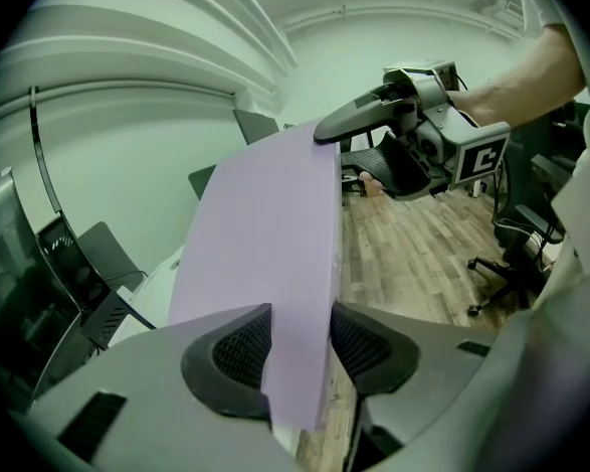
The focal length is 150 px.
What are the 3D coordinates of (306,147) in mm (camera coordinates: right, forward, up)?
(10, 137, 88)

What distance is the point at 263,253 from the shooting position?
0.116m

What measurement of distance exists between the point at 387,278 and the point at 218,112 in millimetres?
2026

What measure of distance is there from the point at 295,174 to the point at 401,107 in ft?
0.413

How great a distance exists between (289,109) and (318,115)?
470mm

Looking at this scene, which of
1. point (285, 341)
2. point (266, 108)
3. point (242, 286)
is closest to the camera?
point (285, 341)

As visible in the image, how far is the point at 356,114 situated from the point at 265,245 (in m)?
0.153

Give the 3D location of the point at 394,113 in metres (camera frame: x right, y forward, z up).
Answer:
(0.096, 0.105, 0.119)

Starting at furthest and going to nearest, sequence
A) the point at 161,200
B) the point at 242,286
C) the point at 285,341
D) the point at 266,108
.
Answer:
the point at 266,108, the point at 161,200, the point at 242,286, the point at 285,341

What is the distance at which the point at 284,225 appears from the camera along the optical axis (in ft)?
0.385

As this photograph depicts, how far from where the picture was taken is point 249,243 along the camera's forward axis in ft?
0.403

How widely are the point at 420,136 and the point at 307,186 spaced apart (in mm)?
111

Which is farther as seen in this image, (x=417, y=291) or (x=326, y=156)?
(x=417, y=291)

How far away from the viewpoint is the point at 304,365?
8.1 cm

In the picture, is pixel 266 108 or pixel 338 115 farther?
pixel 266 108

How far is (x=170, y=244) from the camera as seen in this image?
2.358 feet

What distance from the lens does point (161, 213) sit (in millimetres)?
681

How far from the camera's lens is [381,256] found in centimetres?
114.1

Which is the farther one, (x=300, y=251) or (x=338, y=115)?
(x=338, y=115)

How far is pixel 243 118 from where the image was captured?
0.577m

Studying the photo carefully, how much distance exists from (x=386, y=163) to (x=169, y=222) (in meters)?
1.002

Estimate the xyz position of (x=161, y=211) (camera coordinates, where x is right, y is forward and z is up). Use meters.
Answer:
(-0.739, 0.682, 0.126)

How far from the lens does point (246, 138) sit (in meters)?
0.590
